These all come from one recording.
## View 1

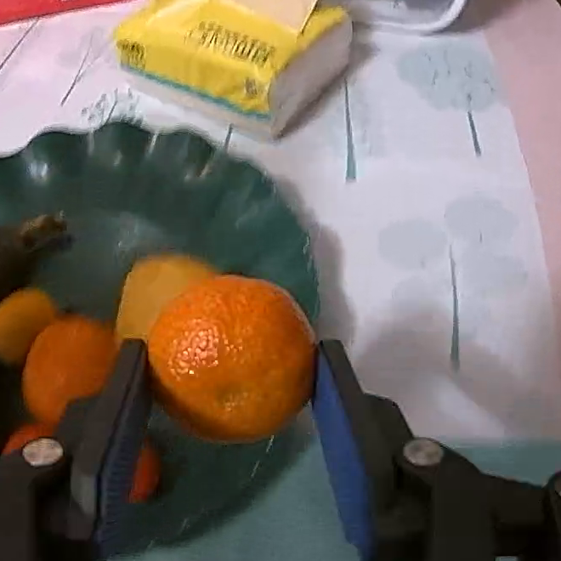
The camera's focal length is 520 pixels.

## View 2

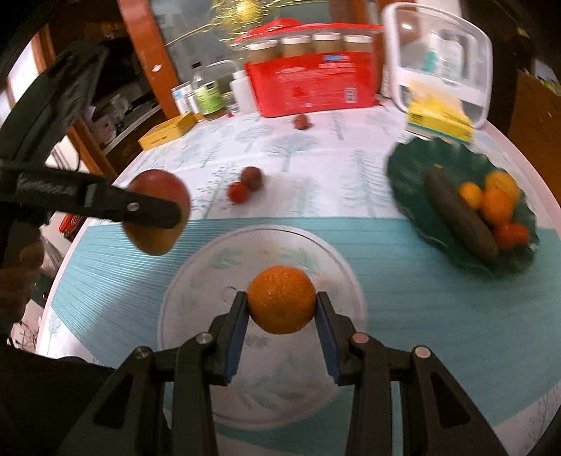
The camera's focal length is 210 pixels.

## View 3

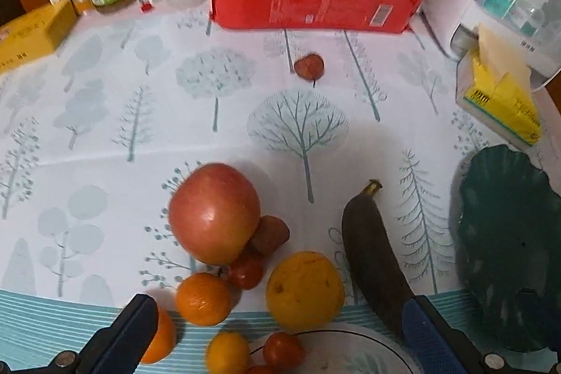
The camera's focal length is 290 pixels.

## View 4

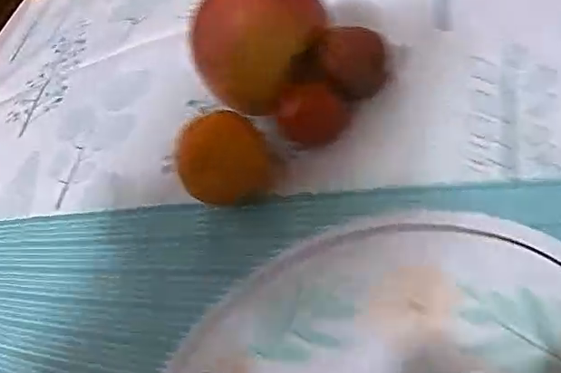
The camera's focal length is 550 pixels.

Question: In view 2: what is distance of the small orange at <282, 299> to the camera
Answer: ~0.106 meters

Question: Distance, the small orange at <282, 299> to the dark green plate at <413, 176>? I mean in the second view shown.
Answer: ~0.240 meters

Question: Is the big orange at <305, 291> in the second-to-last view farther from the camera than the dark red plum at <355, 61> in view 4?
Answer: No

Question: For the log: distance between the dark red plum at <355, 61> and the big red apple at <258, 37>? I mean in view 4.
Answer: ~0.041 meters

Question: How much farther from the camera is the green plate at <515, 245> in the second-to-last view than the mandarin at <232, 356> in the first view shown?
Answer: 0.142 meters

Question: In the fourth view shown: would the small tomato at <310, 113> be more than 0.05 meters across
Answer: No

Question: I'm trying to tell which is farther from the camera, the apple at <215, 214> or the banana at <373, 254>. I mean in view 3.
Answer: The banana

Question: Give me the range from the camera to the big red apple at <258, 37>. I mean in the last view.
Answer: ~0.213 meters

